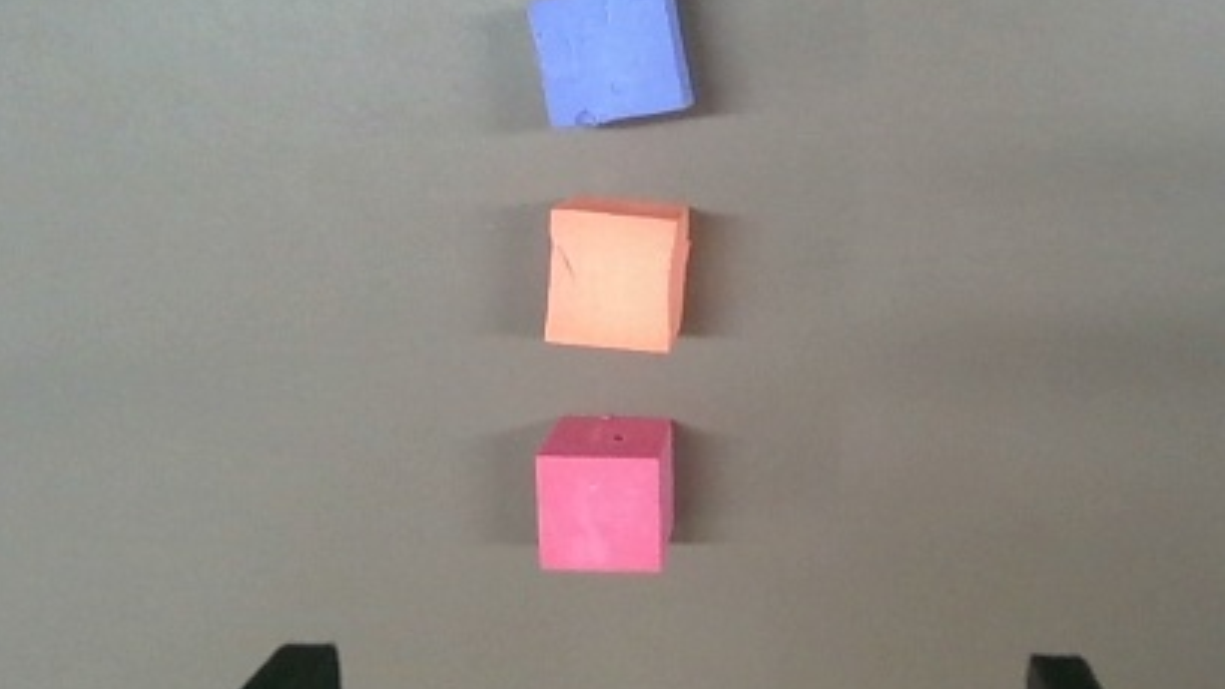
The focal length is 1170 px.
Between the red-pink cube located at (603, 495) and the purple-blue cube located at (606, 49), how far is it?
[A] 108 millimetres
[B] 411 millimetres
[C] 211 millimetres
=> [C]
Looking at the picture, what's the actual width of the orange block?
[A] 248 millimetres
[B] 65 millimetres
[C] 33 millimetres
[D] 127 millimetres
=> [B]
